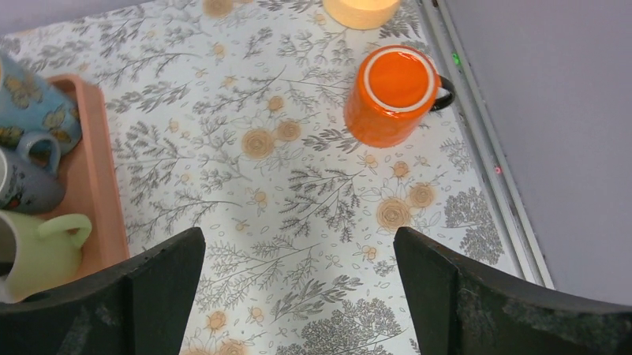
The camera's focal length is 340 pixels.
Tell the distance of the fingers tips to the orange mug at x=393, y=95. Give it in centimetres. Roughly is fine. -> 24 centimetres.
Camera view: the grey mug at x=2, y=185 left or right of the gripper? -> Left, judging by the image.
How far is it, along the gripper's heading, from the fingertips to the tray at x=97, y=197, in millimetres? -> The tray at x=97, y=197 is 150 millimetres ahead.
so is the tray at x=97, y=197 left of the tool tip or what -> yes
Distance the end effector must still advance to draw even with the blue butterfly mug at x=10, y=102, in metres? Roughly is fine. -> Something like 0.17 metres.
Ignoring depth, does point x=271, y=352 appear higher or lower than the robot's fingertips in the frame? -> Point x=271, y=352 is lower in the frame.
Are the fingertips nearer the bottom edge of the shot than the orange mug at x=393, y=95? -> Yes.
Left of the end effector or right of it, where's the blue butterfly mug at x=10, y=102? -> For the blue butterfly mug at x=10, y=102, it's left.
